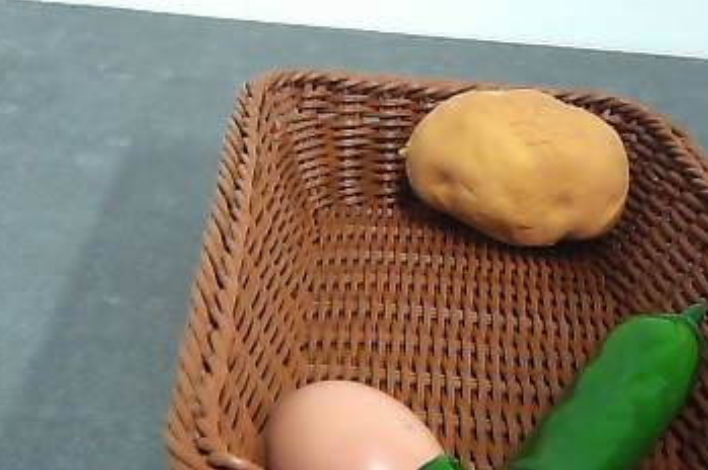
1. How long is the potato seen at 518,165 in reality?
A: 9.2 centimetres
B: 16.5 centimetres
A
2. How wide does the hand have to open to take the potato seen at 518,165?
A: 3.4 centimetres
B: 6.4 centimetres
B
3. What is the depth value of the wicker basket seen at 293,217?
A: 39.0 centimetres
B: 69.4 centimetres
A
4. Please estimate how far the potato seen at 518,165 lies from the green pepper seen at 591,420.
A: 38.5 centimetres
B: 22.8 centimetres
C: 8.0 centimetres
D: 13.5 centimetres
D
